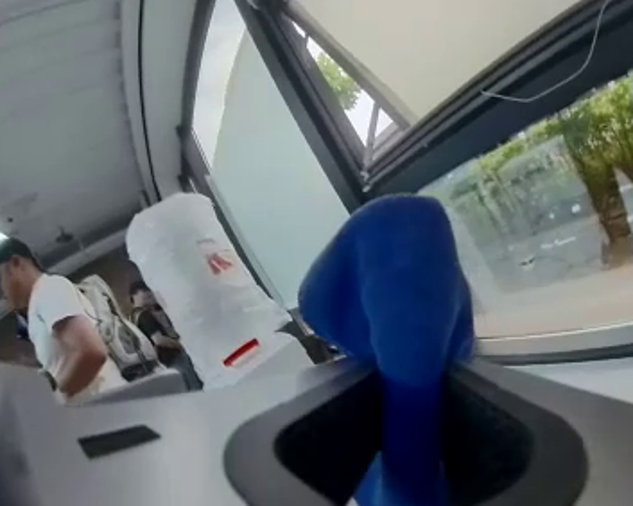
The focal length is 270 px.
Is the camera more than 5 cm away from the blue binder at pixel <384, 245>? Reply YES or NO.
I can't answer that: there isn't a blue binder in the photo.

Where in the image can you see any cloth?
<397, 298>

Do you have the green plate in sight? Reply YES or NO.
NO

